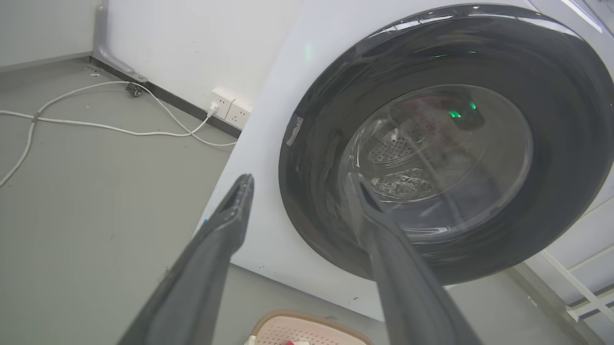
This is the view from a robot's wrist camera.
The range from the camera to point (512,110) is 32.7 centimeters.
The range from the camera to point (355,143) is 40.6 centimeters.
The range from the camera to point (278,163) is 42.1 centimeters.
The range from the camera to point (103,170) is 66.2 centimeters.
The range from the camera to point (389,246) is 6.2 centimeters.
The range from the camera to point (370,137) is 41.2 centimeters.
